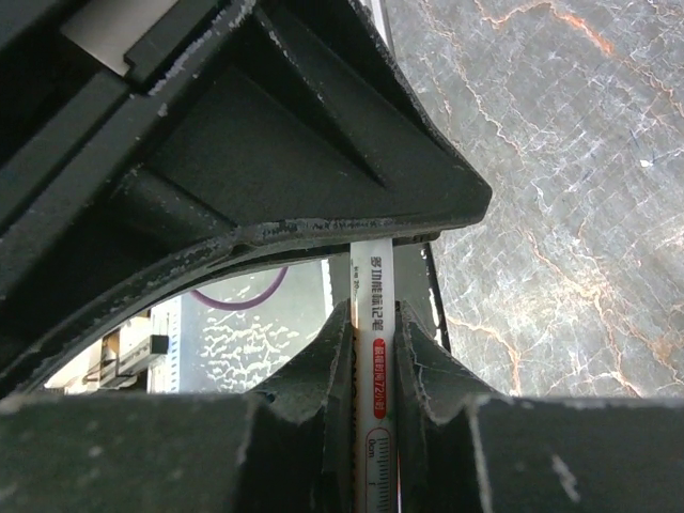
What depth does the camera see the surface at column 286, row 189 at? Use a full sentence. The surface at column 286, row 189 appears at a camera distance of 93 millimetres.
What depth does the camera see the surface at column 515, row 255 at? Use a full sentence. The surface at column 515, row 255 appears at a camera distance of 306 millimetres.
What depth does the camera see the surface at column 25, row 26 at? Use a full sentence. The surface at column 25, row 26 appears at a camera distance of 65 millimetres.
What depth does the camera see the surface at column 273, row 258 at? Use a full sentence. The surface at column 273, row 258 appears at a camera distance of 115 millimetres.
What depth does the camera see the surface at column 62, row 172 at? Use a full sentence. The surface at column 62, row 172 appears at a camera distance of 66 millimetres.
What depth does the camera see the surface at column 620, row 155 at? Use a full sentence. The surface at column 620, row 155 appears at a camera distance of 264 millimetres.
